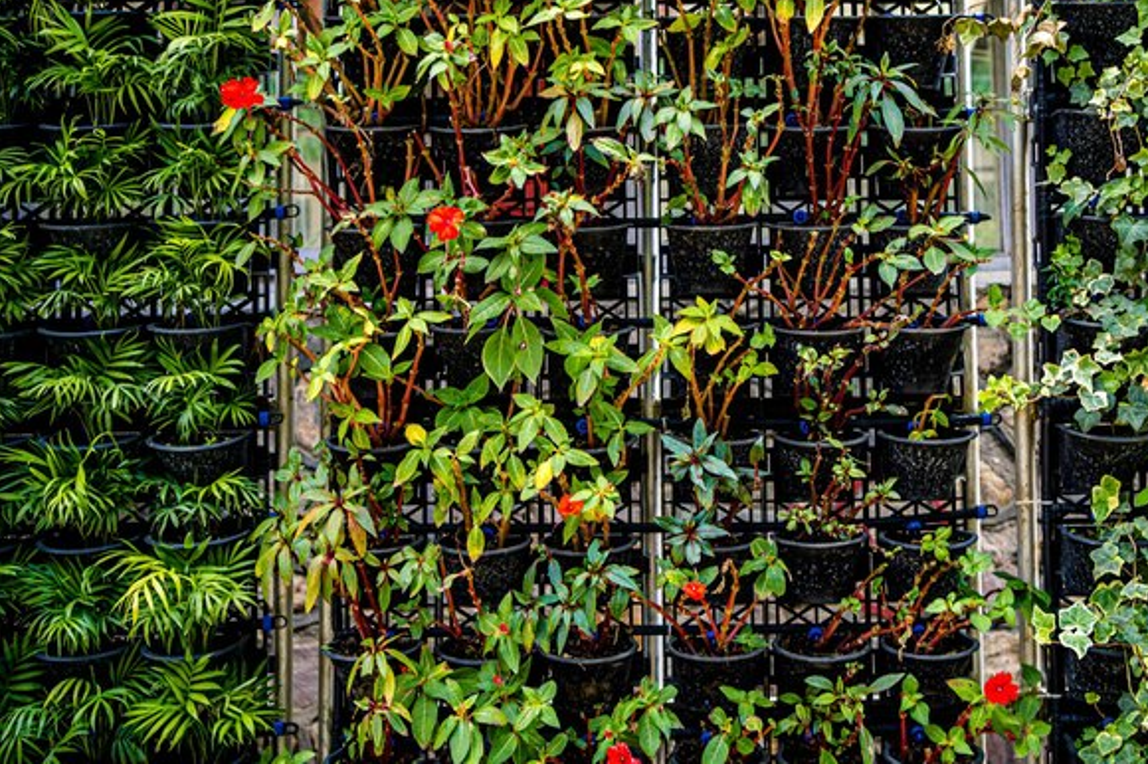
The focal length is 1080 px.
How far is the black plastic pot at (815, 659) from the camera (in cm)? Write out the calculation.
Edges: (771, 654), (870, 654)
Actual size ≈ 20.1 cm
Apparent size = 870 − 771 = 99 px
Distance = focal length × actual size ÷ apparent size = 1080 × 20.1 ÷ 99 = 219.3 cm
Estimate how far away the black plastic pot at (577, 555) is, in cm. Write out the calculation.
Edges: (548, 554), (641, 551)
Actual size ≈ 18.8 cm
Apparent size = √((641 − 548)² + (554 − 551)²) = 93 px
Distance = focal length × actual size ÷ apparent size = 1080 × 18.8 ÷ 93 = 218.3 cm
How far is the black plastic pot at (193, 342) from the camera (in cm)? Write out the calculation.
Edges: (147, 332), (252, 332)
Actual size ≈ 21.4 cm
Apparent size = 252 − 147 = 105 px
Distance = focal length × actual size ÷ apparent size = 1080 × 21.4 ÷ 105 = 220.1 cm
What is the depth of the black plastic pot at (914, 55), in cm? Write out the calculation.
Edges: (865, 52), (946, 52)
Actual size ≈ 16.7 cm
Apparent size = 946 − 865 = 81 px
Distance = focal length × actual size ÷ apparent size = 1080 × 16.7 ÷ 81 = 222.7 cm
